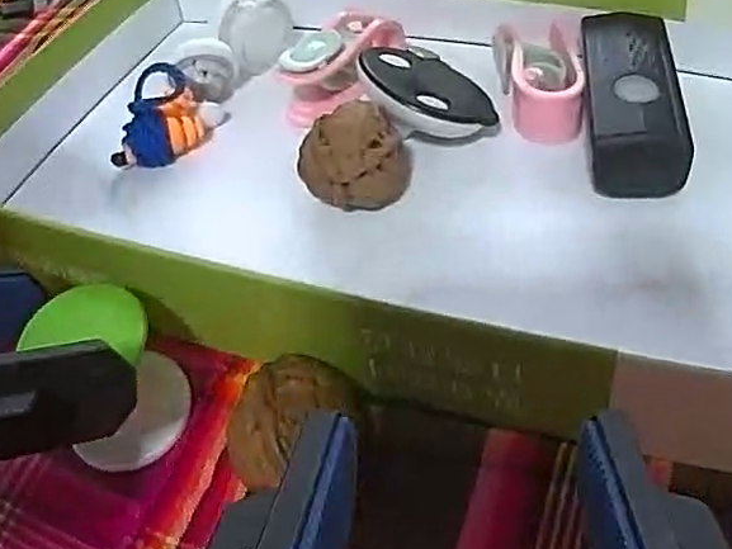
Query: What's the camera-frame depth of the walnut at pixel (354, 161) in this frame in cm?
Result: 19.8 centimeters
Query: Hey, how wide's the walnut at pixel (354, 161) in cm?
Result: 2.8 centimeters
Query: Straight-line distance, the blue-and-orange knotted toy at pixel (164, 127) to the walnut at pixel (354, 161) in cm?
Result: 7.3 centimeters
